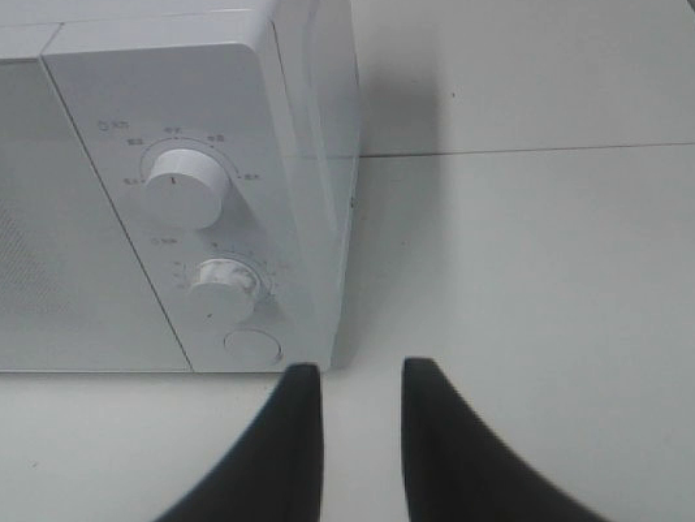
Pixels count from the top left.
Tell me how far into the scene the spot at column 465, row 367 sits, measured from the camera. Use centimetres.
43 cm.
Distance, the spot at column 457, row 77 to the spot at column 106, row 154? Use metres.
0.45 m.
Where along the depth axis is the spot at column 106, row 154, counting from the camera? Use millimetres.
295 mm.
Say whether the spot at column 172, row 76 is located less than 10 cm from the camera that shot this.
No.
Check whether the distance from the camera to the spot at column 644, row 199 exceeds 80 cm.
No.
